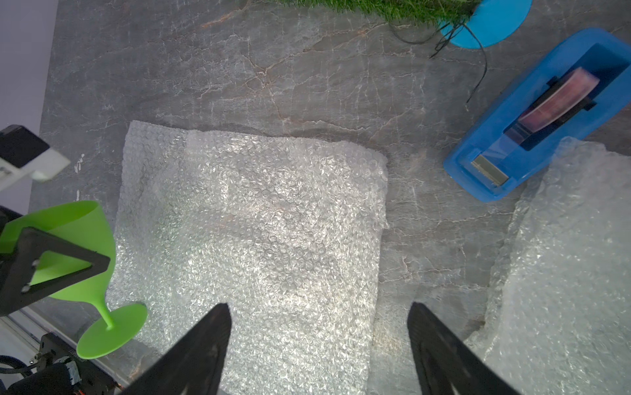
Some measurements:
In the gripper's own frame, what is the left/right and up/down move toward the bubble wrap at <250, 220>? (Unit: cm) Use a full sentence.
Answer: Aligning the claw with the bubble wrap at <250, 220> in the gripper's frame takes 8.6 centimetres left and 6.6 centimetres down.
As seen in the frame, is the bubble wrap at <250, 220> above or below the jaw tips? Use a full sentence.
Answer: The bubble wrap at <250, 220> appears above the jaw tips in the frame.
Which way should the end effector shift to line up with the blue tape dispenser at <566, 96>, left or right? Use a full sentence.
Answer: From the hand's current position, the blue tape dispenser at <566, 96> is to the right.
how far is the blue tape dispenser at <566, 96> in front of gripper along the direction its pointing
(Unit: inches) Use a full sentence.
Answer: In the pointing direction, the distance still to close between the jaws and the blue tape dispenser at <566, 96> is 3.6 inches.
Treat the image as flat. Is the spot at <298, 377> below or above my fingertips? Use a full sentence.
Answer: In the image, the spot at <298, 377> is below the fingertips.
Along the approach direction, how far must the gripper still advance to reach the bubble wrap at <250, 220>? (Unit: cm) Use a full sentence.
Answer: The approach depth from the fingertips to the bubble wrap at <250, 220> is about 17.3 centimetres.
